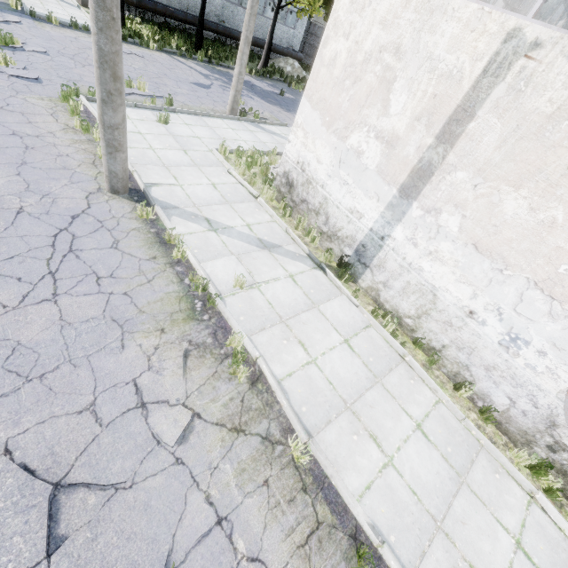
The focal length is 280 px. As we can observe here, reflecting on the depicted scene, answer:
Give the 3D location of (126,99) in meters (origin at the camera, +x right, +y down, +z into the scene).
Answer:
(-5.83, -6.82, 10.52)

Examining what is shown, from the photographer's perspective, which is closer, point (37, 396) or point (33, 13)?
point (37, 396)

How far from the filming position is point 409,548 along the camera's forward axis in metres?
3.88

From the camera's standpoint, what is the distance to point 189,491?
3.49 metres

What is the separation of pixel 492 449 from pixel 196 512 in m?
5.32

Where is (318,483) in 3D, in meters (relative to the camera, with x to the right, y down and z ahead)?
(0.49, 2.84, 4.04)

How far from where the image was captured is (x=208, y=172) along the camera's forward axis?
29.3 ft

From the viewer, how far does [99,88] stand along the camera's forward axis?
17.3 ft

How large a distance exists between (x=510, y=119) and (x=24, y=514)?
26.7 feet

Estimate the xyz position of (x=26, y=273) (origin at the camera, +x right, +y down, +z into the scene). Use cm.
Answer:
(-425, -17, 468)

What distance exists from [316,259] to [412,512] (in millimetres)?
5300

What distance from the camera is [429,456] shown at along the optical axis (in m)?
4.91

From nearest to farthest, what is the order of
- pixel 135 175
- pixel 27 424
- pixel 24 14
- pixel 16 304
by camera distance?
pixel 27 424 < pixel 16 304 < pixel 135 175 < pixel 24 14

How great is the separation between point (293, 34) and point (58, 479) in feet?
122

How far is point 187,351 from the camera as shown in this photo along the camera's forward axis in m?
4.72

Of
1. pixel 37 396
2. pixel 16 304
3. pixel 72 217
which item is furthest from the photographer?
pixel 72 217

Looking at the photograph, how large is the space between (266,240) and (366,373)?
406 cm

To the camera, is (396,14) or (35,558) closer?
(35,558)

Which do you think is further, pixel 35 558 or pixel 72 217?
pixel 72 217

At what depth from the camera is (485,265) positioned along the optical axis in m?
5.27

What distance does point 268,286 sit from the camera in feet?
21.0

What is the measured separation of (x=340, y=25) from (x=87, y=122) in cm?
705

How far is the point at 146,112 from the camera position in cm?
1038
